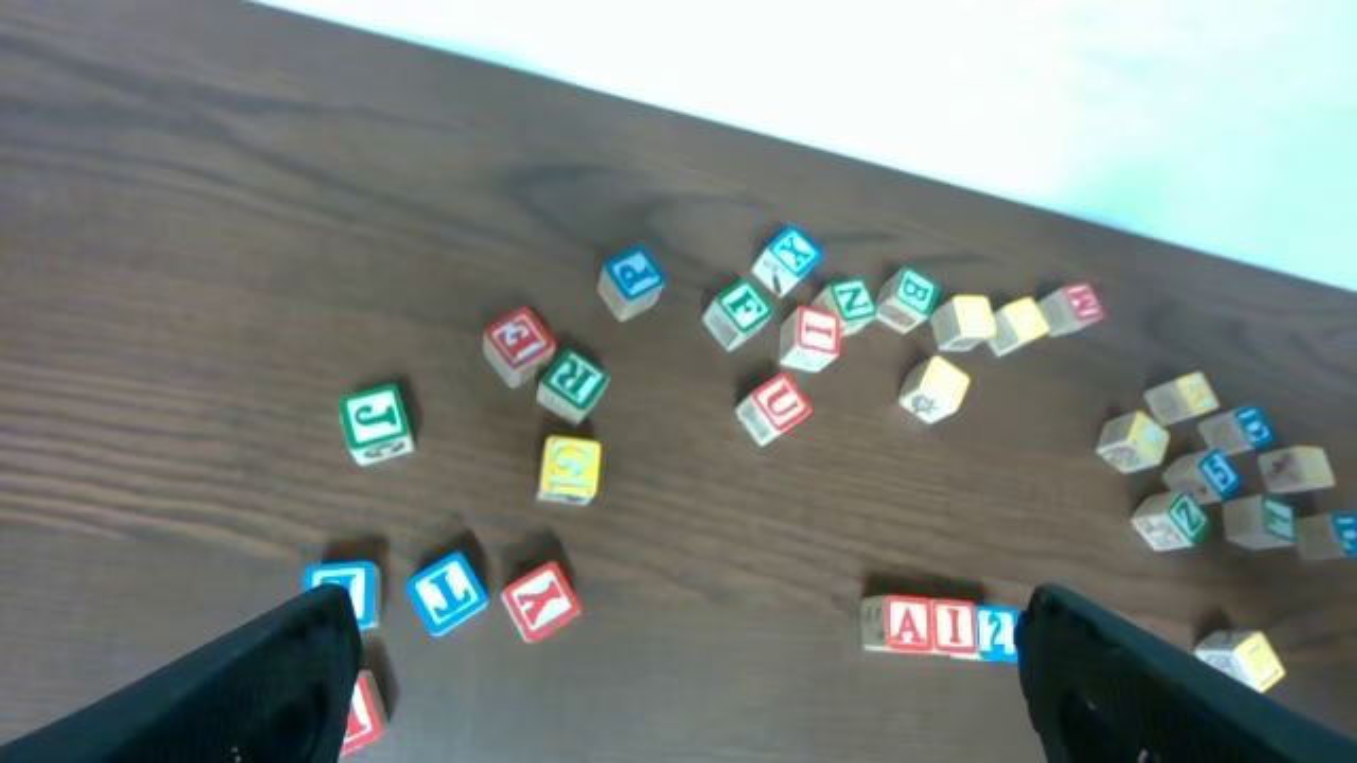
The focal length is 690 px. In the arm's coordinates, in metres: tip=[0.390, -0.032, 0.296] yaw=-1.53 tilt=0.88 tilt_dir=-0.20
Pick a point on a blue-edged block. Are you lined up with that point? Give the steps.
Blue-edged block: pixel (446, 590)
Going straight down, the gripper lands at: (518, 653)
Offset right in the image ≈ -0.039 m
Offset up in the image ≈ 0.028 m
Image right, in the arm's axes = (cos(yaw), sin(yaw)) = (cos(-1.53), sin(-1.53)) = (0.041, -0.999)
Image up, in the arm's axes = (-sin(yaw), cos(yaw)) = (0.999, 0.041)
Move = offset right * image right + offset up * image up = -0.039 * (0.041, -0.999) + 0.028 * (0.999, 0.041) = (0.026, 0.040) m
New position = tip + move = (0.390, -0.032) + (0.026, 0.040) = (0.416, 0.008) m
Length of the move = sqrt(0.026^2 + 0.040^2) = 0.048 m
Lined up (within 0.02 m)? 0.048 >= 0.02, so no
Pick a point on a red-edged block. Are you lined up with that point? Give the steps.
Red-edged block: pixel (906, 617)
Going straight down, the gripper lands at: (518, 653)
Offset right in the image ≈ 0.215 m
Offset up in the image ≈ 0.021 m
Image right, in the arm's axes = (cos(yaw), sin(yaw)) = (cos(-1.53), sin(-1.53)) = (0.041, -0.999)
Image up, in the arm's axes = (-sin(yaw), cos(yaw)) = (0.999, 0.041)
Move = offset right * image right + offset up * image up = 0.215 * (0.041, -0.999) + 0.021 * (0.999, 0.041) = (0.030, -0.214) m
New position = tip + move = (0.390, -0.032) + (0.030, -0.214) = (0.420, -0.246) m
Length of the move = sqrt(0.030^2 + (-0.214)^2) = 0.216 m
Lined up (within 0.02 m)? 0.216 >= 0.02, so no
